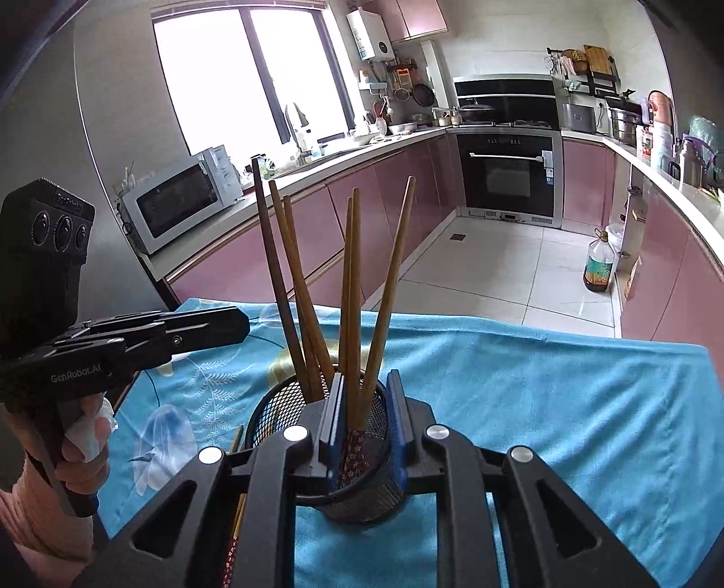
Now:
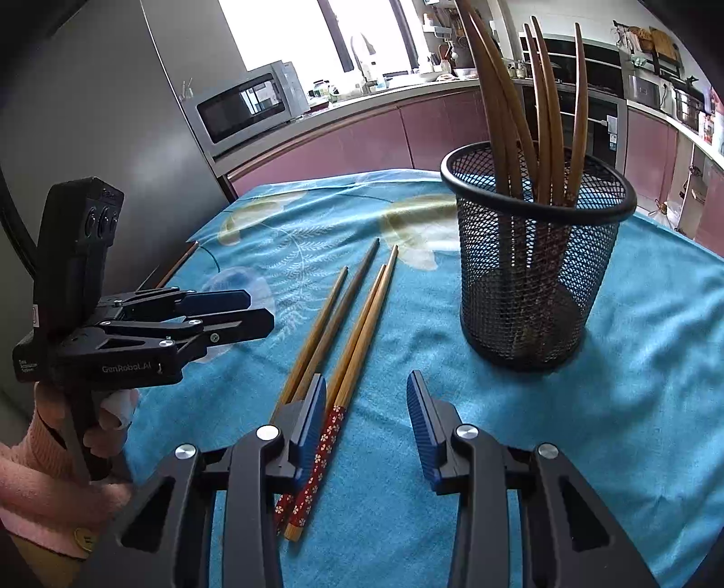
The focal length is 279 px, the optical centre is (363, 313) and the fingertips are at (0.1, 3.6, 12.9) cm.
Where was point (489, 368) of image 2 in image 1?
[324, 519]
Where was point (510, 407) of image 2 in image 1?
[337, 550]
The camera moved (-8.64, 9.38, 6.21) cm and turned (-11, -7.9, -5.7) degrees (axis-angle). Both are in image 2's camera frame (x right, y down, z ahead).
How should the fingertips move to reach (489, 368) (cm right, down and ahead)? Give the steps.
Match in image 1: (324, 519)
Lens distortion: too large to triangulate
Depth by eye ~ 14.0 cm
Right of the camera ~ 6.9 cm
Down from the camera ~ 3.1 cm
Offset = (right, down, depth) - fingertips = (6.9, 3.1, 14.0) - (0.1, 3.6, 12.9) = (6.8, -0.5, 1.1) cm
Between the fingers? no
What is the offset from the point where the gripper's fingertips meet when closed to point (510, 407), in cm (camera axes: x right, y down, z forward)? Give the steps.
Match in image 1: (337, 550)
Lens distortion: too large to triangulate
Depth by eye ~ 12.1 cm
Right of the camera ~ 7.4 cm
Down from the camera ~ 4.8 cm
Offset = (right, down, depth) - fingertips = (7.4, 4.8, 12.1) - (0.1, 3.6, 12.9) = (7.3, 1.2, -0.8) cm
Between the fingers? no
